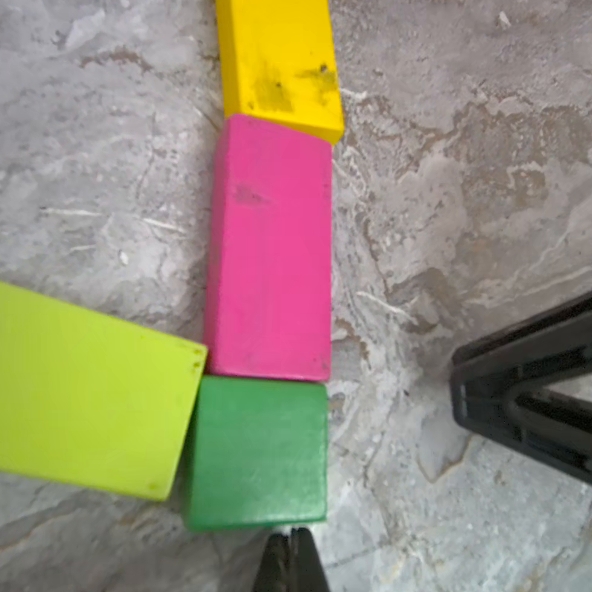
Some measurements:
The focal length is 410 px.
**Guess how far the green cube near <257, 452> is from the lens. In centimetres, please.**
8.5

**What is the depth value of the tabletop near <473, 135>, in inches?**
6.0

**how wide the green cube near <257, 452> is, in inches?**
1.2

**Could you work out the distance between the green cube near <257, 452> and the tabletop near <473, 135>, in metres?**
0.135

